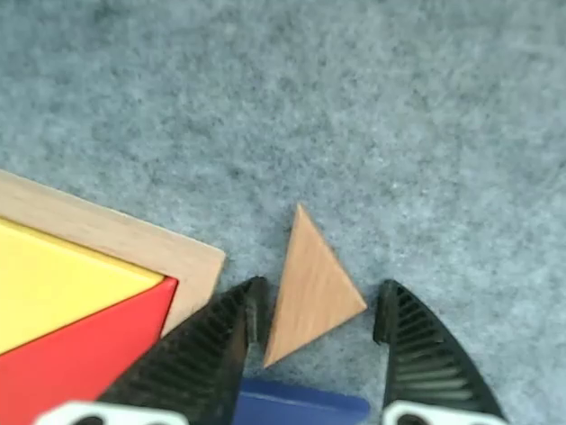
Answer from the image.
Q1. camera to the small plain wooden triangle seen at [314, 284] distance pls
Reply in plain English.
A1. The estimated depth of the small plain wooden triangle seen at [314, 284] from the camera is 11.0 centimetres.

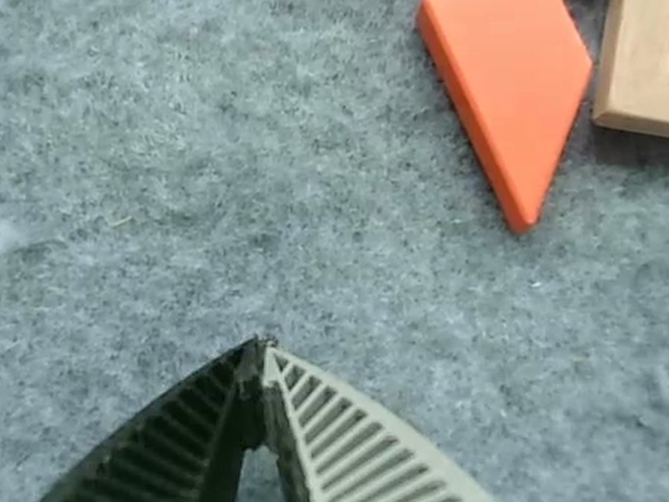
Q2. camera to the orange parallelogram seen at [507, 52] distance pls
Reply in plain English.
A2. The estimated depth of the orange parallelogram seen at [507, 52] from the camera is 13.0 centimetres.

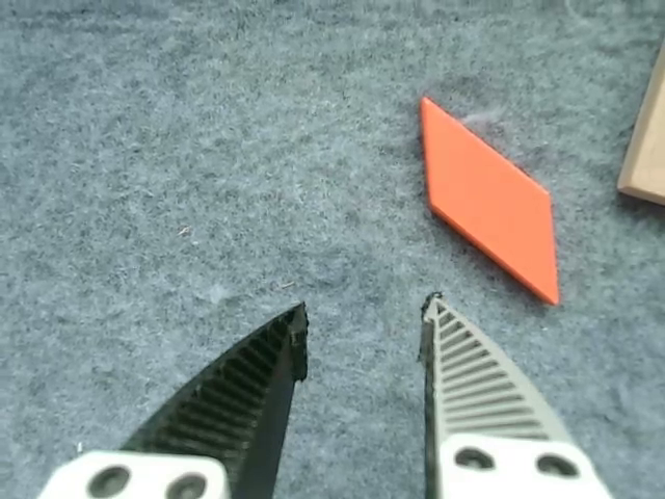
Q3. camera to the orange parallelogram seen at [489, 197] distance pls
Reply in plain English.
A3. The estimated depth of the orange parallelogram seen at [489, 197] from the camera is 14.3 centimetres.

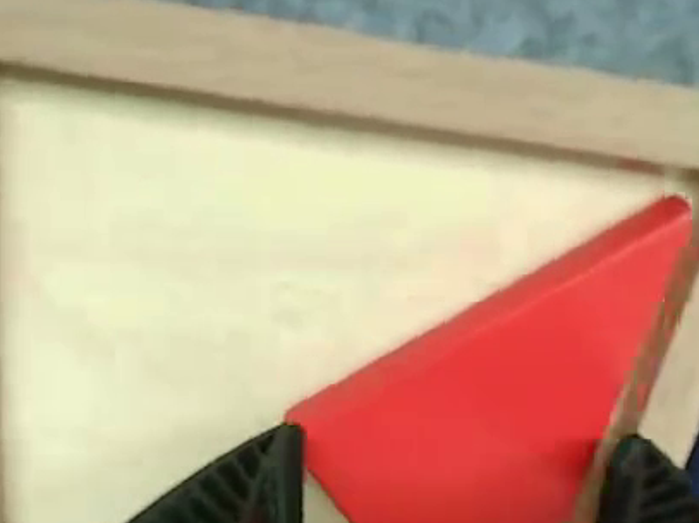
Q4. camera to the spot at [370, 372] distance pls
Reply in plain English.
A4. The estimated depth of the spot at [370, 372] from the camera is 11.9 centimetres.

